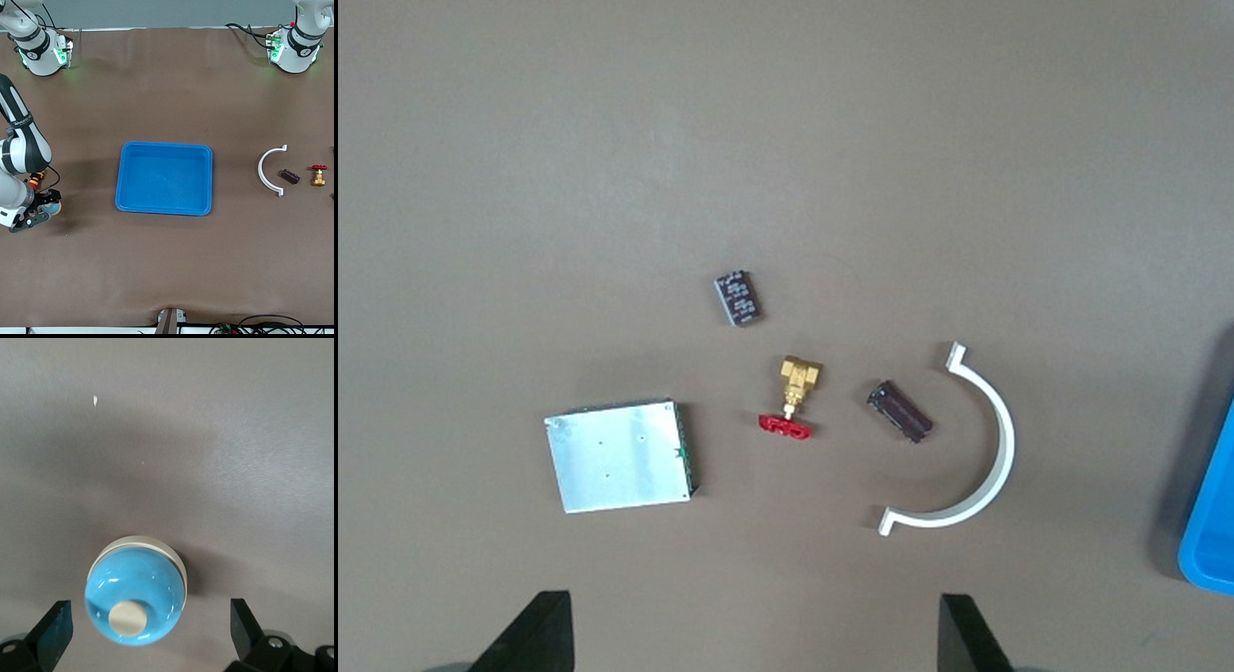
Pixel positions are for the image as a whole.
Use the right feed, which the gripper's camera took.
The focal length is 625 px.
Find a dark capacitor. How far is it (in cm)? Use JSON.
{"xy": [899, 414], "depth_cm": 58.6}
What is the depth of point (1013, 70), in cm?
54.5
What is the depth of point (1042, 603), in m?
0.633
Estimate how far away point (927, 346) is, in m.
0.595
